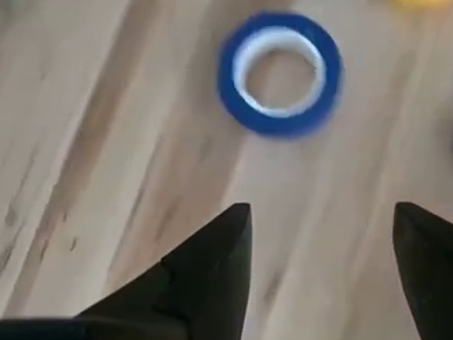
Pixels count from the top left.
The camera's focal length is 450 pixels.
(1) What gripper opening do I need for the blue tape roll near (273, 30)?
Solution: Approximately 6.0 cm
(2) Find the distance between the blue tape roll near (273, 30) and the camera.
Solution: Approximately 21.9 cm
